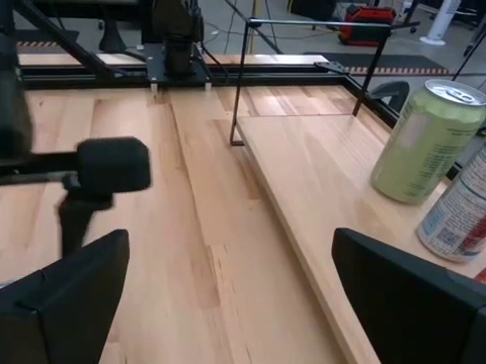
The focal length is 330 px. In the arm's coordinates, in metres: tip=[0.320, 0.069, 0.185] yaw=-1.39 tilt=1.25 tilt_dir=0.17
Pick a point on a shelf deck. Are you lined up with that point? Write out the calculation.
Shelf deck: at (318, 172)
Going straight down, the gripper lands: below the image
Offset right in the image ≈ 0.136 m
Offset up in the image ≈ 0.250 m
Image right, in the arm's axes = (cos(yaw), sin(yaw)) = (cos(-1.39), sin(-1.39)) = (0.180, -0.984)
Image up, in the arm's axes = (-sin(yaw), cos(yaw)) = (0.984, 0.180)
Move = offset right × image right + offset up × image up = 0.136 × (0.180, -0.984) + 0.250 × (0.984, 0.180) = (0.270, -0.089) m
Goal = tip + move = (0.320, 0.069) + (0.270, -0.089) = (0.590, -0.020) m
Distance to move = √(0.270² + (-0.089)²) = 0.284 m
Lined up (within 0.02 m)? 0.284 ≥ 0.02, so no
